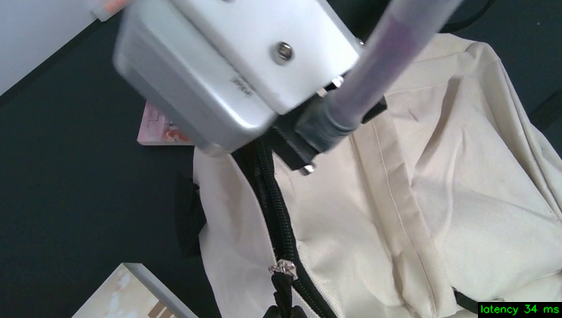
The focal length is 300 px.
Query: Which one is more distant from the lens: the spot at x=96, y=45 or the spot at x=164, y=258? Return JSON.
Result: {"answer": "spot at x=96, y=45"}
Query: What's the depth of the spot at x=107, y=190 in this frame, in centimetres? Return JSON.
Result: {"answer_cm": 36.0}
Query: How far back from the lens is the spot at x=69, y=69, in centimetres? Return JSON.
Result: {"answer_cm": 42.8}
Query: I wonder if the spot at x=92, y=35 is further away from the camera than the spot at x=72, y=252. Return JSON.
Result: {"answer": true}
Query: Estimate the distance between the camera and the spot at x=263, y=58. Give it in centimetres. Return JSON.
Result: {"answer_cm": 7.1}
